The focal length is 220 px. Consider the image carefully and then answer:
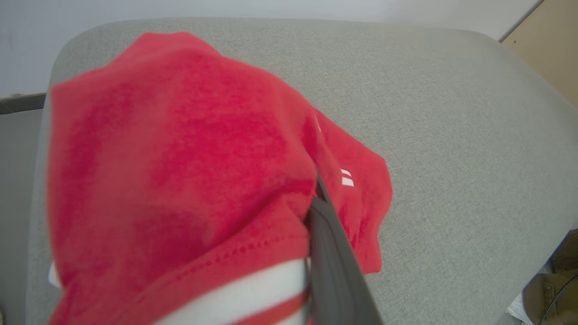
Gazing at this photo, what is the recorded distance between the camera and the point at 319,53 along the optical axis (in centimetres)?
30.5

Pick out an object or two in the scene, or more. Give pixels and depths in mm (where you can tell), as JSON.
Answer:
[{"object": "seat", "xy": [452, 135], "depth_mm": 293}, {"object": "clothing", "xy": [180, 171]}]

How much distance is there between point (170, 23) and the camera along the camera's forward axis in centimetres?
28.0

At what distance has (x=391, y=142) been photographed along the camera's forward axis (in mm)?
260

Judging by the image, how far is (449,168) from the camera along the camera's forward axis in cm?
26.4

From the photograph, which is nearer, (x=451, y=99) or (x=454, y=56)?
(x=451, y=99)

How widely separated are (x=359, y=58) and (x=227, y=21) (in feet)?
0.621

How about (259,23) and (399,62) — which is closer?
(259,23)

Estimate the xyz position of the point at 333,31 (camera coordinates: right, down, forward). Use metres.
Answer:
(0.070, -0.198, 0.338)

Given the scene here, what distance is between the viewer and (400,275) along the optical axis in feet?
0.615

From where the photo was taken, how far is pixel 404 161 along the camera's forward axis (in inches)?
9.90

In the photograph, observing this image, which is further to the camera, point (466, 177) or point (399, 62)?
point (399, 62)

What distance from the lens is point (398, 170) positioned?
0.243 metres

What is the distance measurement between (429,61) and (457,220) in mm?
274

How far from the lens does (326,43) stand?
1.047 feet

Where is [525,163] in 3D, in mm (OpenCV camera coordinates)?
(344, 3, 307)

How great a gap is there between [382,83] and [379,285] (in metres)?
0.254

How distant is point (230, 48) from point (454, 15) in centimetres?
105.3
